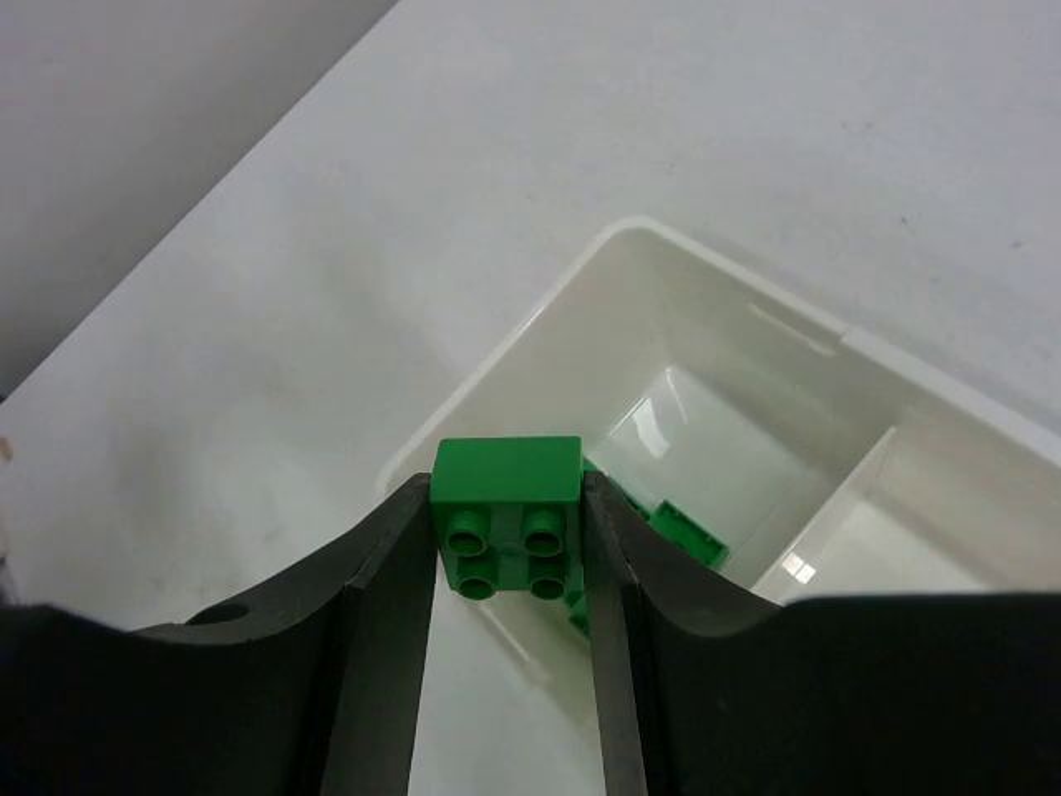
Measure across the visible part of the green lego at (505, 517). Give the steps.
Actual span ~ 3.4 cm
Opposite edges: (505, 438), (505, 589)
Span in the image = 589 - 438 = 151 px
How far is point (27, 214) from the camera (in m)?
0.50
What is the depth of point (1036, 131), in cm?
28.4
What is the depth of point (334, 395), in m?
0.38
